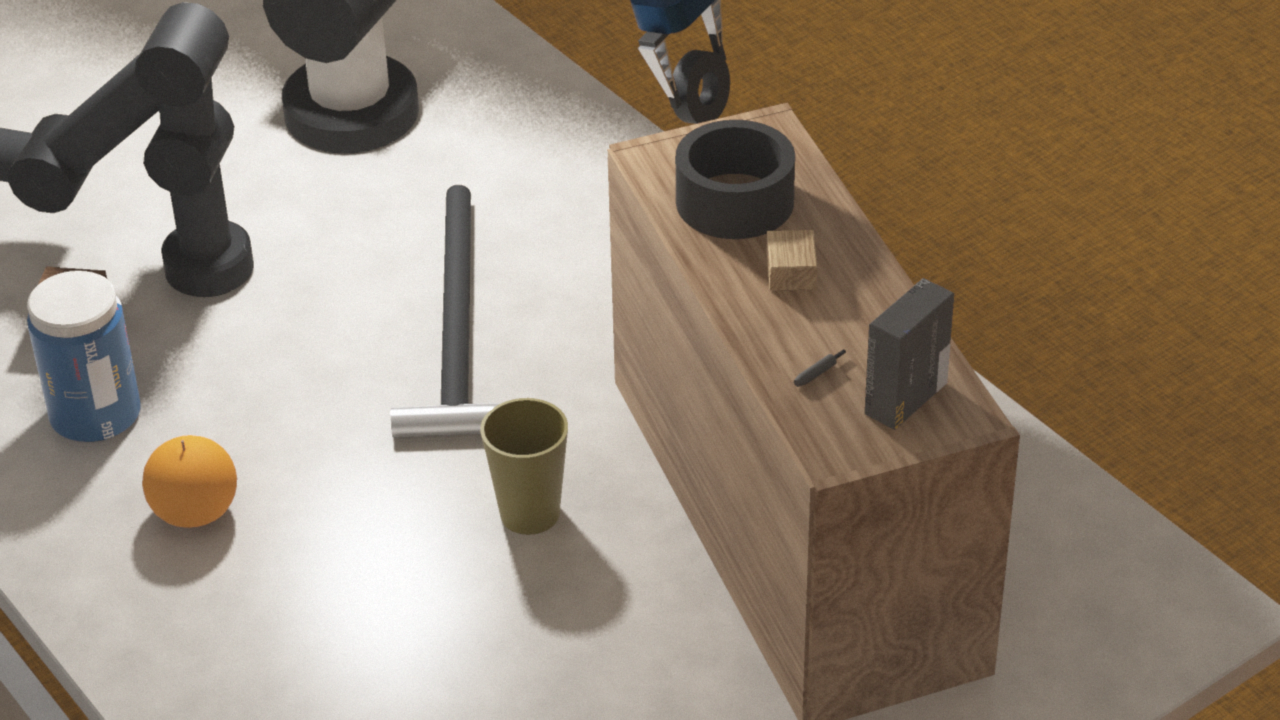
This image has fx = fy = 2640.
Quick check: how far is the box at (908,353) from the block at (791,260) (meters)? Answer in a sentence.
The distance from the box at (908,353) to the block at (791,260) is 0.18 meters.

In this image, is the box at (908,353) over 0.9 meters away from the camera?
yes

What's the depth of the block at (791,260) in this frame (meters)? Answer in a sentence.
From where the picture was taken, the block at (791,260) is about 2.07 meters away.

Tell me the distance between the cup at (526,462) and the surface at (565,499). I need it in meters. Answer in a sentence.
A string stretched from the cup at (526,462) to the surface at (565,499) would measure 0.11 meters.

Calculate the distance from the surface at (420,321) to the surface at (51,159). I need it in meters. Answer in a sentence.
The distance of the surface at (420,321) from the surface at (51,159) is about 0.37 meters.

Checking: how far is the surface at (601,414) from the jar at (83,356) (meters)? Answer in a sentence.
The Euclidean distance from the surface at (601,414) to the jar at (83,356) measures 0.46 meters.

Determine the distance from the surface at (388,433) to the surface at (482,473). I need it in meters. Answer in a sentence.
A straight line from the surface at (388,433) to the surface at (482,473) would be 0.10 meters long.

